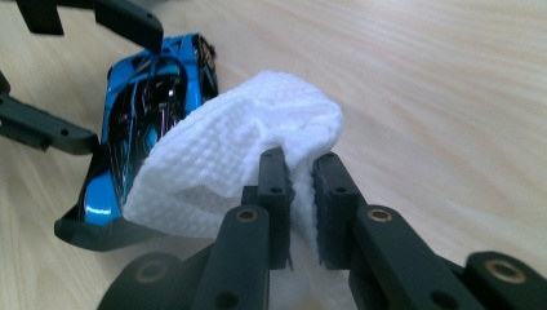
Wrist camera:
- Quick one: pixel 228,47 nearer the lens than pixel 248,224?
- Nope.
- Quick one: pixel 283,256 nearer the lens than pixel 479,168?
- Yep.
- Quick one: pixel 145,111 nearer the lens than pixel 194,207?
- Nope.
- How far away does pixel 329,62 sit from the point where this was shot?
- 17 centimetres.
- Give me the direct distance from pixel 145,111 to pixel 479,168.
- 16 centimetres.
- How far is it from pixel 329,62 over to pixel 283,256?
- 13 centimetres.
